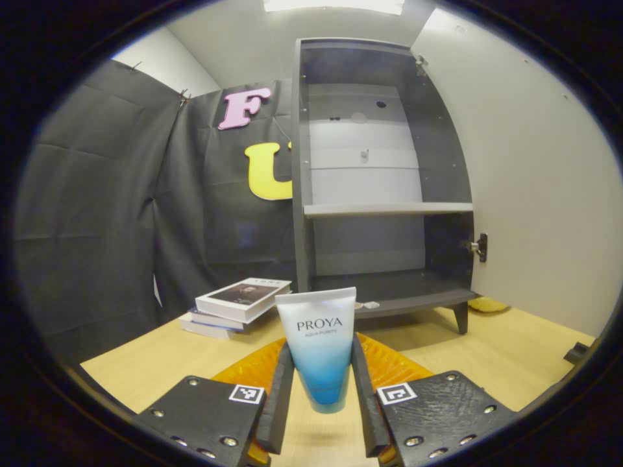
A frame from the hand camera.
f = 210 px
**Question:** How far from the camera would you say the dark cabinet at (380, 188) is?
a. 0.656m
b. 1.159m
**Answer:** a

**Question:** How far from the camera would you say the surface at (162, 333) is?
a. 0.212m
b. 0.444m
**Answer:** b

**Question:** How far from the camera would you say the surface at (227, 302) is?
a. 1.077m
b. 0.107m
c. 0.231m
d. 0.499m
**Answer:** d

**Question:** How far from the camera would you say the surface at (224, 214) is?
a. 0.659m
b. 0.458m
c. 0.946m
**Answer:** c

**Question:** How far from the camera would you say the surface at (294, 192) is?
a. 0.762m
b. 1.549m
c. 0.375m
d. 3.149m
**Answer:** c

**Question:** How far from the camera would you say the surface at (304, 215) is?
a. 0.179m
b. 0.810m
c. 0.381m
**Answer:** c

